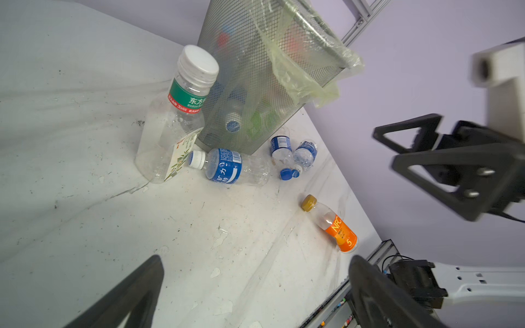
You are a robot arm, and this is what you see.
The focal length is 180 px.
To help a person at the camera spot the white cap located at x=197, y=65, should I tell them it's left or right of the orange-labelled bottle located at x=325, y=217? Left
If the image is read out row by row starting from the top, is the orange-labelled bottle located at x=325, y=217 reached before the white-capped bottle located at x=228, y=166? No
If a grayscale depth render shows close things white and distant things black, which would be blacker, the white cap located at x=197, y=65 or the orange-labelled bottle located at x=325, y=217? The orange-labelled bottle
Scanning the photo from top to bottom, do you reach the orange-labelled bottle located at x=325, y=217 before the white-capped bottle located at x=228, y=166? No
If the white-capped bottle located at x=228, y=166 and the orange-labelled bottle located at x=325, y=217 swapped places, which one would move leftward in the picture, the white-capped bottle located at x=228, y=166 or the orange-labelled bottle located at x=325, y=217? The orange-labelled bottle
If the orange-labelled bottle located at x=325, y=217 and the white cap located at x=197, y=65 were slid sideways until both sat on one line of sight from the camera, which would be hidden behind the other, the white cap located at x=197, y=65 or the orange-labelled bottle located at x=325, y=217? The orange-labelled bottle
